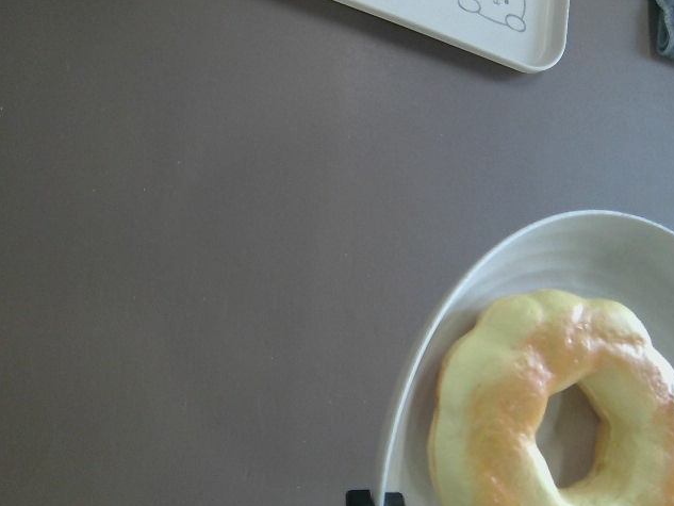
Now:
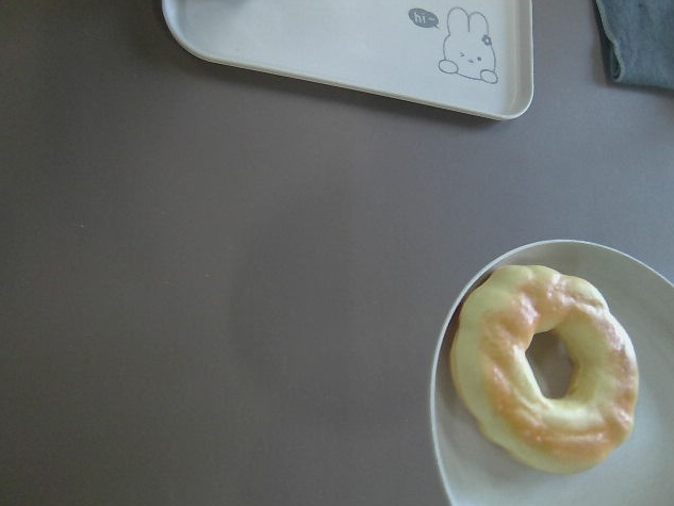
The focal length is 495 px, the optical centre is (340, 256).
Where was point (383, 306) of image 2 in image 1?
[363, 260]
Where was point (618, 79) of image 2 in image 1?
[664, 51]
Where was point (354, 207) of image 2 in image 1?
[340, 141]
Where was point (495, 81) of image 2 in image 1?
[522, 29]
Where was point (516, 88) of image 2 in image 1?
[546, 41]
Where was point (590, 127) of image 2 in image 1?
[627, 98]
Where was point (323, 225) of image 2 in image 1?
[301, 156]
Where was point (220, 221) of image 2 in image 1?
[179, 131]
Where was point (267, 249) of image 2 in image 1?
[231, 173]
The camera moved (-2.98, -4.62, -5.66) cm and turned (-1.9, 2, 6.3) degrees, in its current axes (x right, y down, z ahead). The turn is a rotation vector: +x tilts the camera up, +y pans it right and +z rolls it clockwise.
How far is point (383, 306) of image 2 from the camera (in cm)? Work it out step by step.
Same point in image 1: (363, 260)
Lens distortion: small
Without the rotation = (363, 260) rotated by (1.9, -2, -6.3) degrees = (345, 242)
Shift in y = 242 − 306 = -64 px
Pixels from centre = 242 − 256 = -14 px
Depth = (focal length × move down − pixels from centre × move ahead) ÷ shift = (495 × (-4.62) − (-14) × (-5.66)) ÷ (-64) = (-2286.9 − 79.24) ÷ (-64) = -2366.14 ÷ (-64) = 37.0 cm
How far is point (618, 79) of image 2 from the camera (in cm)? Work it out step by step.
Same point in image 1: (664, 51)
Lens distortion: small
Without the rotation = (664, 51) rotated by (1.9, -2, -6.3) degrees = (620, 3)
Shift in y = 3 − 79 = -76 px
Pixels from centre = 3 − 256 = -253 px
Depth = (focal length × move down − pixels from centre × move ahead) ÷ shift = (495 × (-4.62) − (-253) × (-5.66)) ÷ (-76) = (-2286.9 − 1431.98) ÷ (-76) = -3718.88 ÷ (-76) = 48.9 cm
